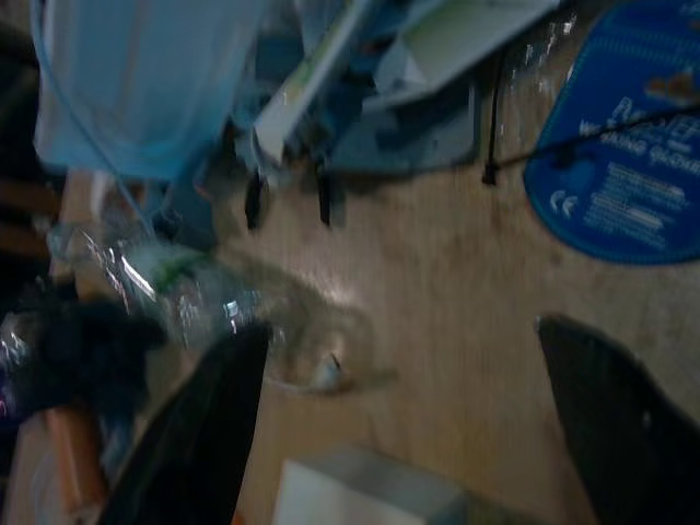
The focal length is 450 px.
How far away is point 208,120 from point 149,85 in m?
0.042

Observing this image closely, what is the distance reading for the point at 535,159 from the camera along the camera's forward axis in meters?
0.188

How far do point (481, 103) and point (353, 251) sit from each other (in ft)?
0.328

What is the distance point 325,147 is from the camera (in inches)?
9.81

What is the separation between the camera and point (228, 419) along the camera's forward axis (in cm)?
7.9

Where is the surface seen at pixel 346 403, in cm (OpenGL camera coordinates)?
(-0.4, -7.4, -23.3)

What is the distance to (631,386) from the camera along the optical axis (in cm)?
7.5

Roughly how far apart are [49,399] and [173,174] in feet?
0.646

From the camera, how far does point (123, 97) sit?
0.275 meters

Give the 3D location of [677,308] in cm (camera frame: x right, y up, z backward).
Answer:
(11.5, -1.7, -15.7)

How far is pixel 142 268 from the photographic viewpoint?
0.318 m

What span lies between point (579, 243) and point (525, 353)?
0.163 ft

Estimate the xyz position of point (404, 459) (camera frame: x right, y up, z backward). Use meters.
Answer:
(0.024, -0.093, -0.208)

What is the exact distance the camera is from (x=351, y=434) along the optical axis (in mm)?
227

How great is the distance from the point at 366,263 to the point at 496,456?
0.112 meters

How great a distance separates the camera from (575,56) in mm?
186

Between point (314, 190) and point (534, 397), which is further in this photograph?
point (314, 190)

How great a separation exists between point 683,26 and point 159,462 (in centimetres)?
21.0

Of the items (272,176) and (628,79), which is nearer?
(628,79)

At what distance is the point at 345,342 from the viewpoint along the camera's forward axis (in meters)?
0.241
